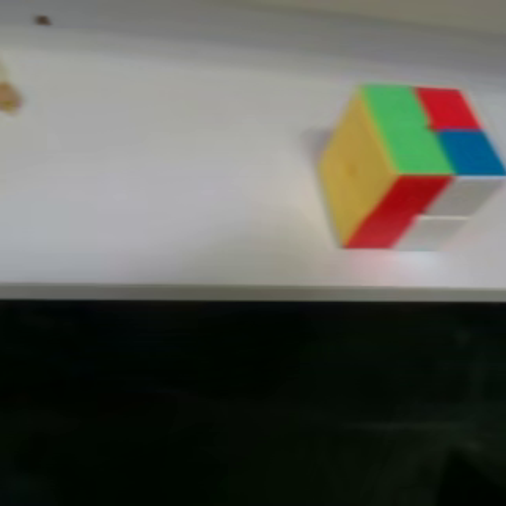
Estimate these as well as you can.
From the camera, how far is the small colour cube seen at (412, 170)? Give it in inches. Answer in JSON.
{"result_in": 8.1}

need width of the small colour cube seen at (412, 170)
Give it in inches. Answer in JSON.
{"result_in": 3.3}

